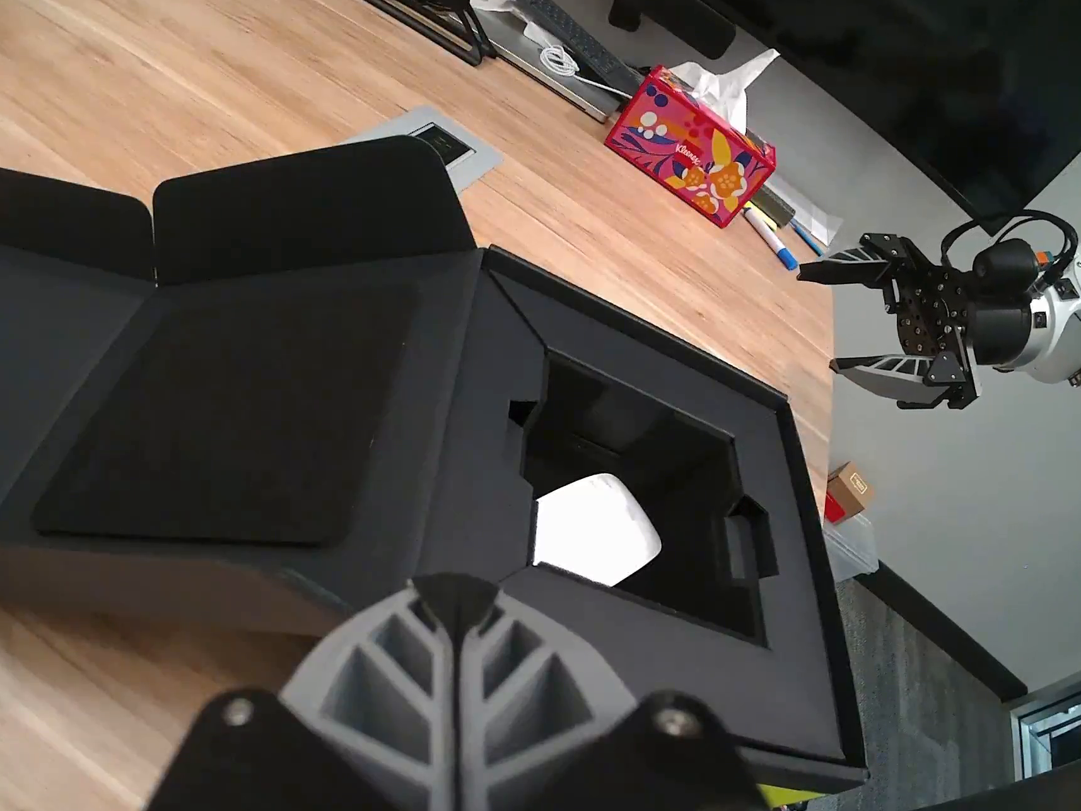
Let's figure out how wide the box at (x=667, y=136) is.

12 cm

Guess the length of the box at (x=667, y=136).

22 cm

